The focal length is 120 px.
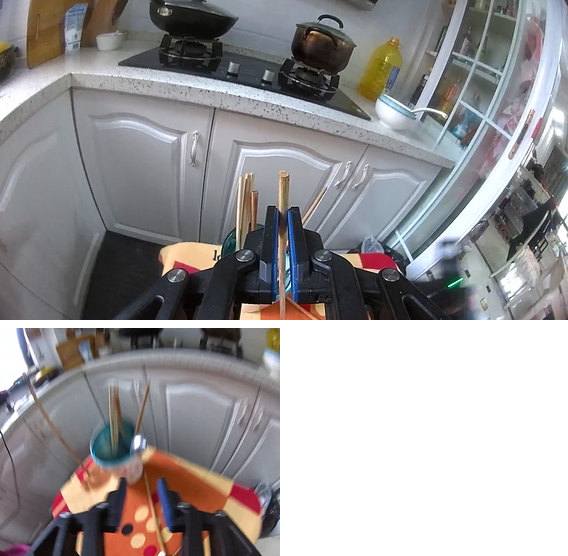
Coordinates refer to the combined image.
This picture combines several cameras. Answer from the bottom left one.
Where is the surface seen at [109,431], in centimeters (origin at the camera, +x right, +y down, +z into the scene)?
(-7.9, -2.8, 31.7)

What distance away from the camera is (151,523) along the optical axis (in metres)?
0.25

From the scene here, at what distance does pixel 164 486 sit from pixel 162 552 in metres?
0.22

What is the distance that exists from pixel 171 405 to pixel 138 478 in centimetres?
34.6

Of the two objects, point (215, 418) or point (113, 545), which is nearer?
point (113, 545)

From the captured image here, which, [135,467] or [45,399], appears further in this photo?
[45,399]

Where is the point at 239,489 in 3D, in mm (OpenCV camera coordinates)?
(272, 123, 241)

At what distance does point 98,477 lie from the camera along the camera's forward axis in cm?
36.6

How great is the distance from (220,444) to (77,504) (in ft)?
2.03

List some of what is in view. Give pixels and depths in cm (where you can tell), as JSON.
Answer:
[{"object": "orange cloth", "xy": [190, 484], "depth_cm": 29.3}, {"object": "chopstick", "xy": [154, 516], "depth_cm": 25.5}, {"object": "metal spoon", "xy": [139, 443], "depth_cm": 23.9}, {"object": "black bin bag", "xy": [268, 510]}, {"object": "teal cup", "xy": [112, 448], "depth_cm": 32.2}]

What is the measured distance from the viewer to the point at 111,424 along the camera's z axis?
0.30 metres

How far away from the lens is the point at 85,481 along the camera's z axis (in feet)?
1.19

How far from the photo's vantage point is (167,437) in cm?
67.9

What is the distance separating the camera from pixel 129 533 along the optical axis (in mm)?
237

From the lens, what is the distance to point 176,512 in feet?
0.24

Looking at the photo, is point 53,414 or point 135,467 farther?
point 53,414

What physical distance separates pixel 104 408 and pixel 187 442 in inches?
23.54

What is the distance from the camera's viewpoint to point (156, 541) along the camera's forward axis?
8.37 inches
